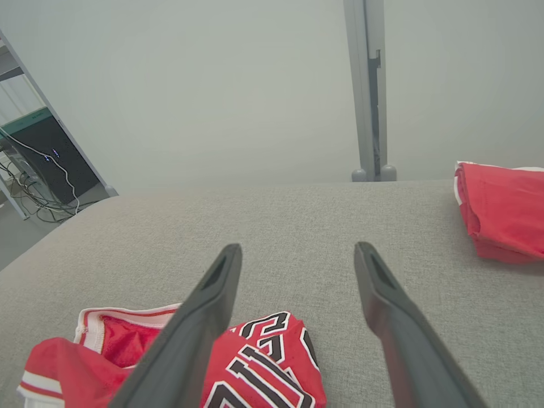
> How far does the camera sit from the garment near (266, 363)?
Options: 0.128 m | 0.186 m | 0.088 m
0.186 m
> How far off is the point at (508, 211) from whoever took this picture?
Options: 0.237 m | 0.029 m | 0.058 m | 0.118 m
0.237 m
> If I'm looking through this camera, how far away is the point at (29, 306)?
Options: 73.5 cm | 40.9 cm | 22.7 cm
40.9 cm
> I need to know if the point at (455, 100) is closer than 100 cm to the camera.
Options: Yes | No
Yes
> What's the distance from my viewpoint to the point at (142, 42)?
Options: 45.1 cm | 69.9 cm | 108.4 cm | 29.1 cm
69.9 cm
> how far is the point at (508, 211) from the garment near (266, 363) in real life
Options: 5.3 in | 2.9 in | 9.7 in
9.7 in
